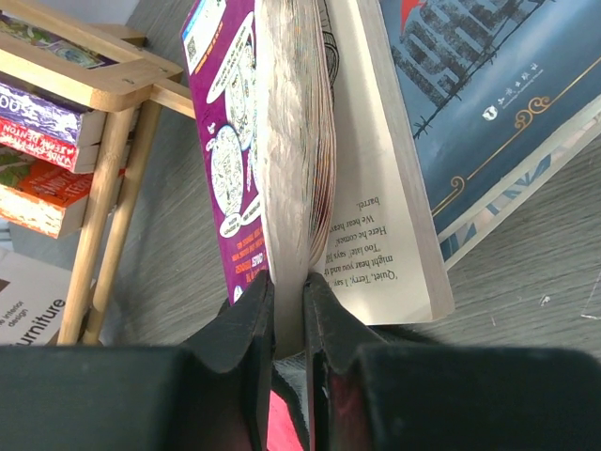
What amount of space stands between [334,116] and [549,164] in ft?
0.281

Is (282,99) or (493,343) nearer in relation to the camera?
(282,99)

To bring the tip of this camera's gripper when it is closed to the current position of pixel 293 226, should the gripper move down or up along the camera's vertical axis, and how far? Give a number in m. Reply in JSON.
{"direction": "up", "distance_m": 0.019}

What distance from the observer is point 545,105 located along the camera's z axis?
5.59 inches

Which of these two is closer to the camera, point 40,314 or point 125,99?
point 125,99

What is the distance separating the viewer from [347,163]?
0.164 meters

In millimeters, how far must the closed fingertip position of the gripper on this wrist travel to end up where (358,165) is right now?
53

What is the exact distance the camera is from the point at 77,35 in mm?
316

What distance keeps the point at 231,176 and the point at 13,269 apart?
31.3 cm

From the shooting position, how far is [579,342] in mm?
174

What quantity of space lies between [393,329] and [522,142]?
0.406 ft

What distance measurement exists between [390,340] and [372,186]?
10.9cm

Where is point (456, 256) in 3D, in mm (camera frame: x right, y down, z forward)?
(74, 15, 192)

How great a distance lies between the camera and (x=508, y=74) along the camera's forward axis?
150 mm

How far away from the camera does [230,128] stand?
0.726 feet

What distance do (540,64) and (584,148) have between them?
0.051 meters

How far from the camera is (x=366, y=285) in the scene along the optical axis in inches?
6.62

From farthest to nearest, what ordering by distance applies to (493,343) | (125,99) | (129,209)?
(129,209) > (125,99) > (493,343)

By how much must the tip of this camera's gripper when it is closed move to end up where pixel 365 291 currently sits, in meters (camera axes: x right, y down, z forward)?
(0.031, 0.008, 0.020)

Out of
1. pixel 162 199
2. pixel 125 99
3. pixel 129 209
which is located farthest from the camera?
pixel 162 199

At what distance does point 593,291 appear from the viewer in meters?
0.170

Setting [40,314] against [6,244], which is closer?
[40,314]

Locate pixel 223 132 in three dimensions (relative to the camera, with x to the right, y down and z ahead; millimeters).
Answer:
(-43, -52, 228)

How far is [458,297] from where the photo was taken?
20.8 cm

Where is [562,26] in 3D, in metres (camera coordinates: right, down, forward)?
(0.088, -0.067, 0.137)

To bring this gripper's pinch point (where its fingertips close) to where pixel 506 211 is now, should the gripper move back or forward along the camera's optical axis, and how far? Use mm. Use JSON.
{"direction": "forward", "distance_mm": 31}

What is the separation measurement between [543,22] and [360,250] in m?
0.104
